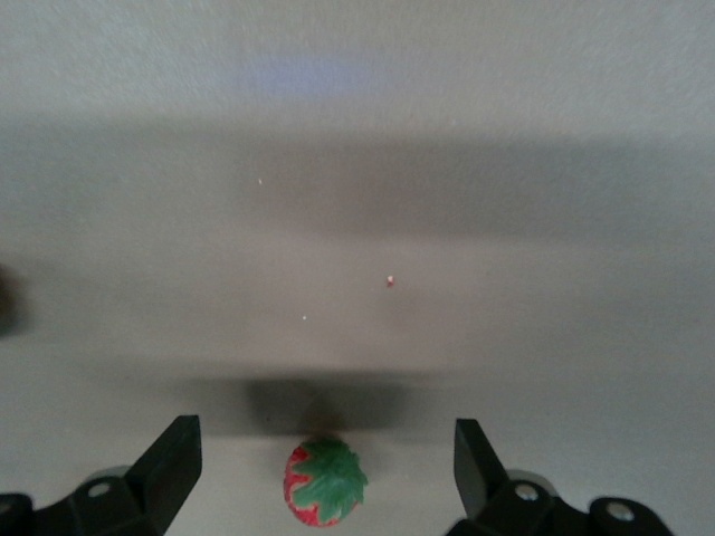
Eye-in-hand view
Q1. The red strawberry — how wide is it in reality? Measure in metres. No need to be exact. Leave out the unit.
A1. 0.03

